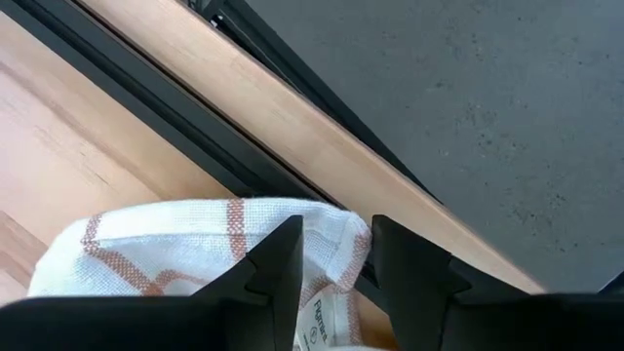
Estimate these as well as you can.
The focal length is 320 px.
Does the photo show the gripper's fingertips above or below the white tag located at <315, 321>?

The gripper's fingertips appear above the white tag located at <315, 321> in the photo.

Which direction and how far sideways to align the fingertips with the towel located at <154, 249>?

Should be 7.2 cm left.

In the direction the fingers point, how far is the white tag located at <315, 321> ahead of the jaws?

1.4 cm forward.

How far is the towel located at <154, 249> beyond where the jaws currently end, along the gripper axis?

Something like 1.1 cm.

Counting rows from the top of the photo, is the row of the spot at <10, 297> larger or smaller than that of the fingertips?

The row number is larger for the spot at <10, 297>.

